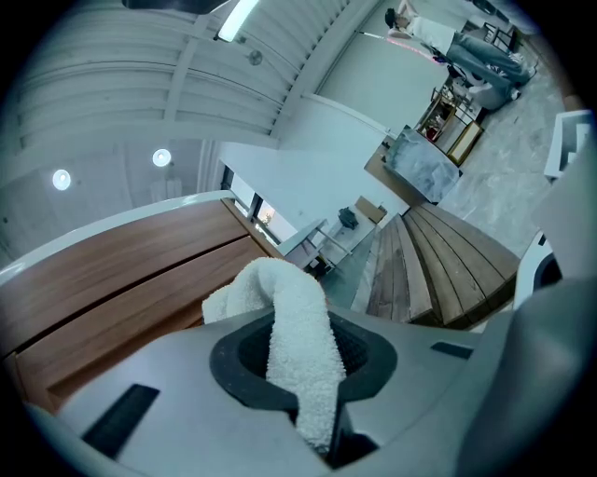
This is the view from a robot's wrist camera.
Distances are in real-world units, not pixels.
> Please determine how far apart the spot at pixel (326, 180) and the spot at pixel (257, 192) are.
~1.95 m.
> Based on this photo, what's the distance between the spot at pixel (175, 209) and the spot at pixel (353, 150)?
~2.59 m.
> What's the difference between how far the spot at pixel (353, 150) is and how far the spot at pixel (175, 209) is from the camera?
~1.90 m.
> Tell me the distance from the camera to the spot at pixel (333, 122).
~2.01 m.
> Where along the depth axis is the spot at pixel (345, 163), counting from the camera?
~2.19 m.
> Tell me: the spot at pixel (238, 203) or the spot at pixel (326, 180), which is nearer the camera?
The spot at pixel (326, 180).
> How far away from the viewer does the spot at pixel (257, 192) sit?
~3.58 m.
